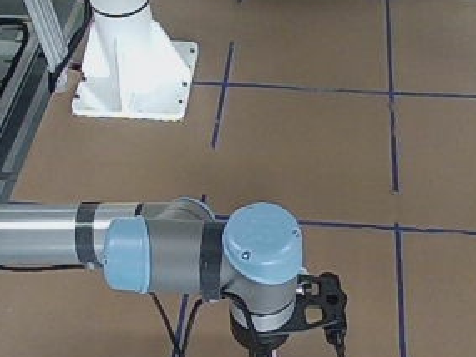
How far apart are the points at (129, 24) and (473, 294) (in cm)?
88.7
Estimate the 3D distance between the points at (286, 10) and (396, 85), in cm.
39.8
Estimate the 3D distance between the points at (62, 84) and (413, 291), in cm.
94.6
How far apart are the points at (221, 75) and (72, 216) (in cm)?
87.3
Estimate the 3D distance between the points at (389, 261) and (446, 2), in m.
0.877
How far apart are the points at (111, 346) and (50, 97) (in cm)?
68.1
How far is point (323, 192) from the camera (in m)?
1.293
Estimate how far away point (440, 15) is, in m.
1.644
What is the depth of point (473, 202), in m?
1.278
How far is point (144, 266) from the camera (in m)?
0.592
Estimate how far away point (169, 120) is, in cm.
140.5
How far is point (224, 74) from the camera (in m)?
1.507
